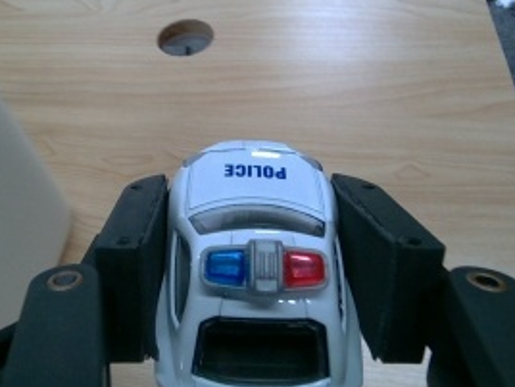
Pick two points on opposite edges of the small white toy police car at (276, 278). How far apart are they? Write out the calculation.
Real size ≈ 3.7 cm
Endpoints: (164, 278), (344, 278)
Apparent size = 344 - 164 = 180 px
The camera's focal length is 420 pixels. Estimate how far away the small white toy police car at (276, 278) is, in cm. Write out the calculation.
Depth = focal length * real size / apparent size = 420 * 3.7 / 180 = 8.6 cm
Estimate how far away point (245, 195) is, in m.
0.089
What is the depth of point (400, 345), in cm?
7.6
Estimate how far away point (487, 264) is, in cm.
22.8
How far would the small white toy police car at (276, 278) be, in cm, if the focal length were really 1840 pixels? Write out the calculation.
Depth = focal length * real size / apparent size = 1840 * 3.7 / 180 = 37.8 cm
